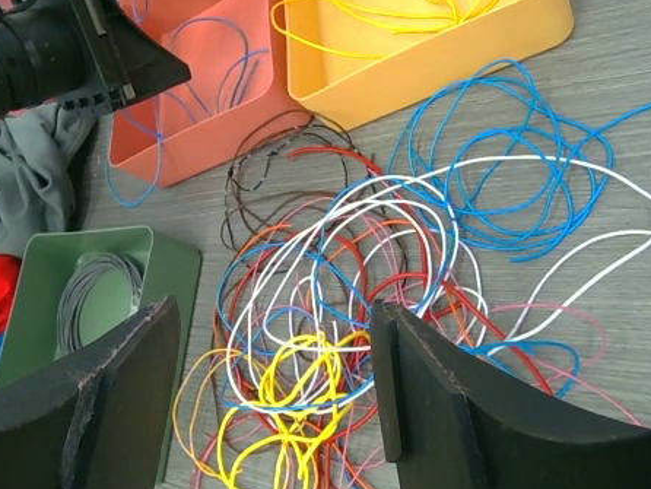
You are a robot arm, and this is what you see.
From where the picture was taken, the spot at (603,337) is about 311 mm away.
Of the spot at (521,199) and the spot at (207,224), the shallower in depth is the spot at (521,199).
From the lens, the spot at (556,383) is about 315 mm away.
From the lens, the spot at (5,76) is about 327 mm away.
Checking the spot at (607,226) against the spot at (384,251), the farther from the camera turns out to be the spot at (384,251).
